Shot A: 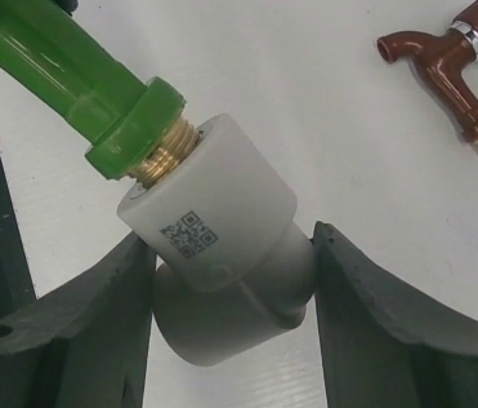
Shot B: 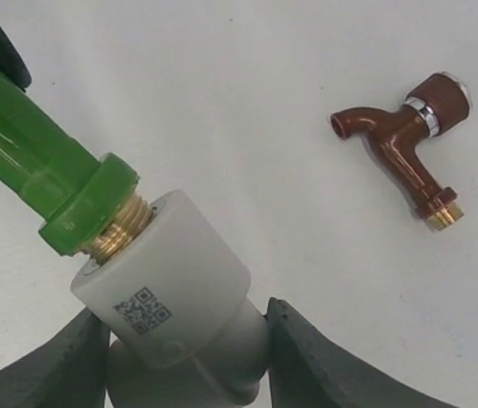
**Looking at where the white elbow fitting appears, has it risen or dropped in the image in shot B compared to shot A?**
dropped

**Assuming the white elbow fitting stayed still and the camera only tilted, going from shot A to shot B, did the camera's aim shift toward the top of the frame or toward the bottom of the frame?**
toward the top of the frame

